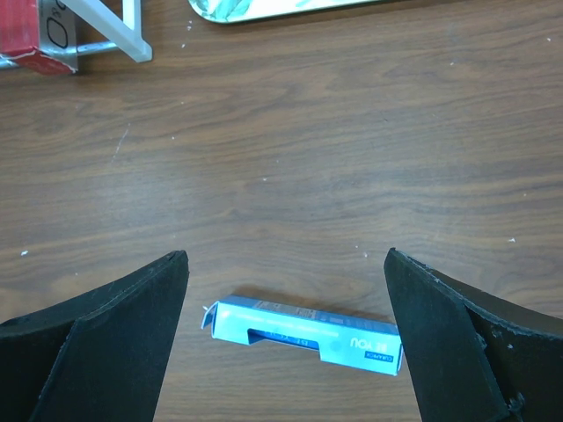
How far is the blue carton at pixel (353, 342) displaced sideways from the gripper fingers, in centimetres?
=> Right: 5.5 centimetres
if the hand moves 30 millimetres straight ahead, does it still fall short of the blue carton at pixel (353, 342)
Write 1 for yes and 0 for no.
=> 0
